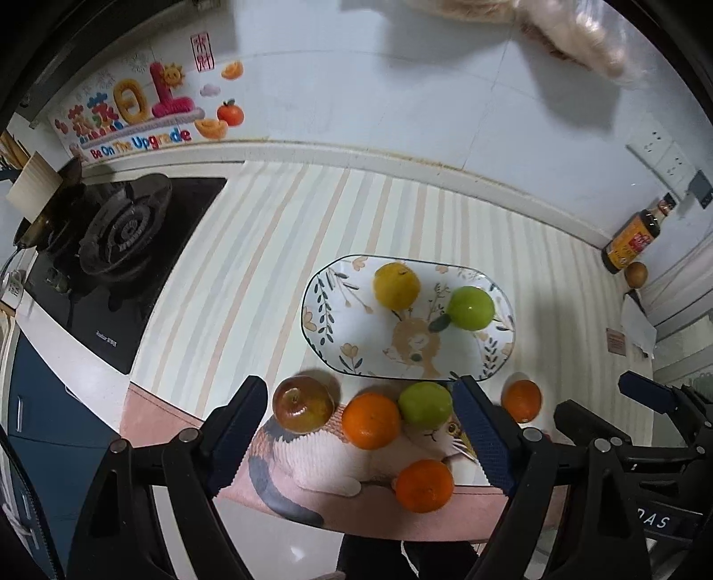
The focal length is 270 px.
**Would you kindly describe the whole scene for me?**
This is a kitchen counter with a striped covering, where a decorated plate holds some fruit and more fruit rests on a mat with an animal print in front of it. A black stove is on the left, a bottle with a yellowish label stands on the right, and colorful stickers decorate the pale wall behind. Black gripper parts reach in from the bottom of the view.

**Depth of the reddish-brown apple at [303, 403] from the viewer? Reply in plain English.**
About 25.2 cm.

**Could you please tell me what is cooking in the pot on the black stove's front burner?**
There doesn't appear to be a pot on that burner, as only its black grate is visible there.

**which one closer to camera, the cat-printed mat at [312, 464] or the oval patterned plate at [321, 321]? Reply in plain English.**
I'd say the cat-printed mat.

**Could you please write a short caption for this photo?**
A robot's grippers reach over a kitchen counter set with colorful fruit and a patterned plate.

**How far away from the viewer does the green apple at [471, 308] sit? Reply in plain English.**
About 30.4 cm from the camera.

**Pixel [241, 376] is less than 14 cm from camera, true?**
No.

